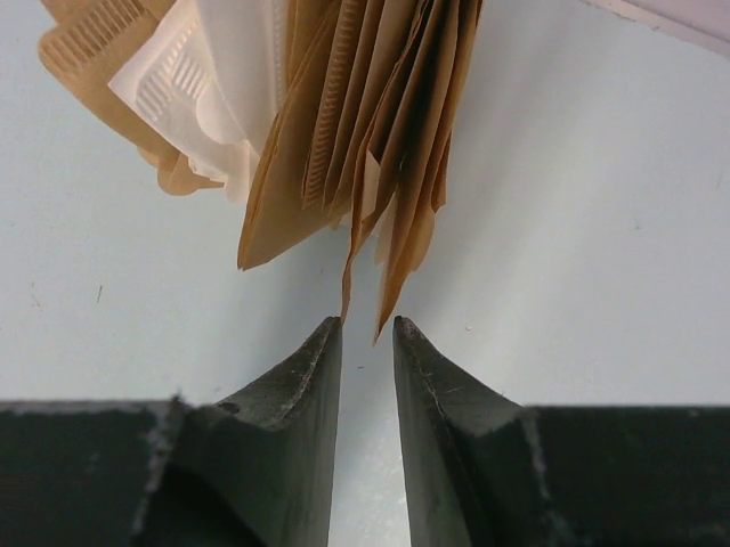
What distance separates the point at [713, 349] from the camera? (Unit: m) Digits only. 0.230
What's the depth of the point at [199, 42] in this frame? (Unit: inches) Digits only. 3.8
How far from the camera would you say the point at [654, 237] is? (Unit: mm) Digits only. 227
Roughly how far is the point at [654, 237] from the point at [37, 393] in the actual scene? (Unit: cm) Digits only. 35.1
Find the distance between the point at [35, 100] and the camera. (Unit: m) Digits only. 0.241
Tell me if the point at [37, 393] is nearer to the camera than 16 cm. No
